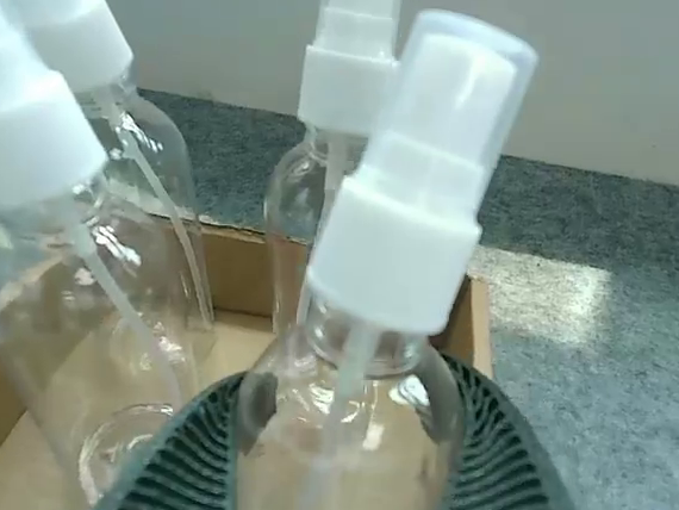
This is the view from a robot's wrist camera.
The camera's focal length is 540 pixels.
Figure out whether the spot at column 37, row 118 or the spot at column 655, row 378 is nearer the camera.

The spot at column 37, row 118

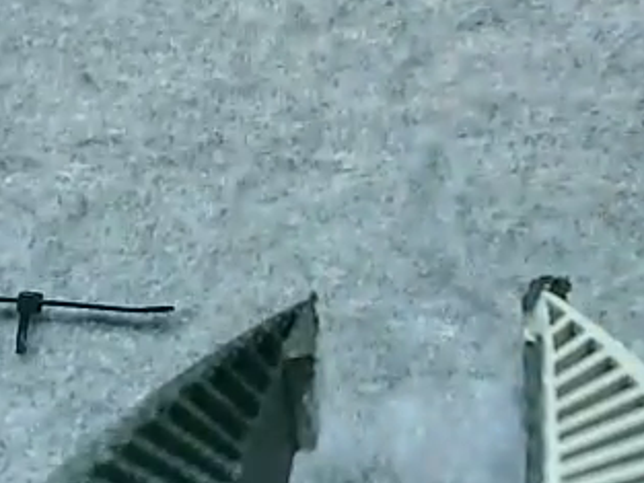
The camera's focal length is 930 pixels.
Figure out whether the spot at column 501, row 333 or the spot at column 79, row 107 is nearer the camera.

The spot at column 501, row 333

